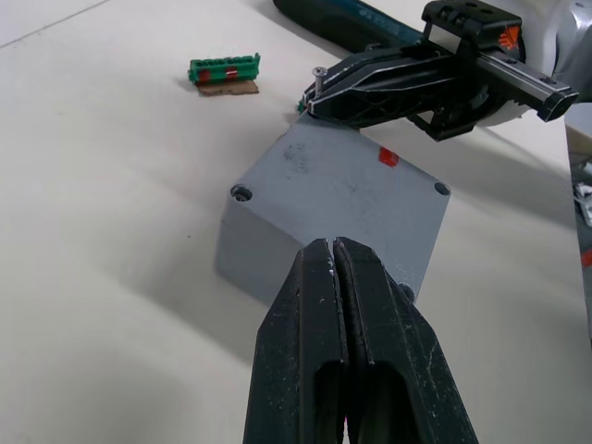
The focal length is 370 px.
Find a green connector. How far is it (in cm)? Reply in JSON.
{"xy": [233, 68], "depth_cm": 24.4}
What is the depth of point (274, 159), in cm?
14.0
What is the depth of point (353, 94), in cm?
15.7
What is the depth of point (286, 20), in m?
0.342
